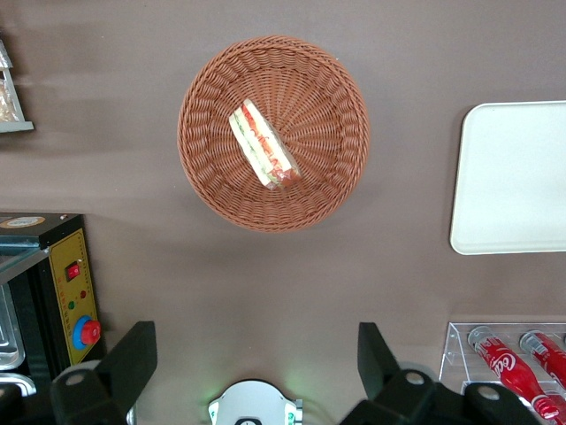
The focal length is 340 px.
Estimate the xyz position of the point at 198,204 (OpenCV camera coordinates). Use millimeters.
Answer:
(-155, -22, 611)

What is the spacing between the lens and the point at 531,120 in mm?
566

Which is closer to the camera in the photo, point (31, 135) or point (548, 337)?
point (31, 135)

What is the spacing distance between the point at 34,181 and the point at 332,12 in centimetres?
57.6

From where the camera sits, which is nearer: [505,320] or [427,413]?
[427,413]

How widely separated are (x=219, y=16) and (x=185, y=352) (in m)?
0.62

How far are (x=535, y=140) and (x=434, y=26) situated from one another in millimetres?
258

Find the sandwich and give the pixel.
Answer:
(263,146)

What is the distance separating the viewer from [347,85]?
494 millimetres

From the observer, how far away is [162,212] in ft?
2.02

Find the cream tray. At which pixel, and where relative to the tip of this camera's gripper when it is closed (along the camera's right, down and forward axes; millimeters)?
(513, 177), offset (410, -121, 431)

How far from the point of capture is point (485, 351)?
0.63m

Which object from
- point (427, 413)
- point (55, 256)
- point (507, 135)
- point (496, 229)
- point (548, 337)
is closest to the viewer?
point (427, 413)

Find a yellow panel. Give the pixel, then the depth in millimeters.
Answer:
(71, 283), 577 millimeters

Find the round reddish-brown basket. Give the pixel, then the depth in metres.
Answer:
(327,107), 0.549 metres

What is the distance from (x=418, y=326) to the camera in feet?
2.25

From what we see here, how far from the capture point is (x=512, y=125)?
0.57 m

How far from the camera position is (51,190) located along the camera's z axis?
604 millimetres

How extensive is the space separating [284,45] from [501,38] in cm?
34.4

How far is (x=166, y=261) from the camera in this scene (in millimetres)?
644

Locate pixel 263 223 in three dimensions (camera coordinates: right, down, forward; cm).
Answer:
(-3.5, 1.1, 56.8)
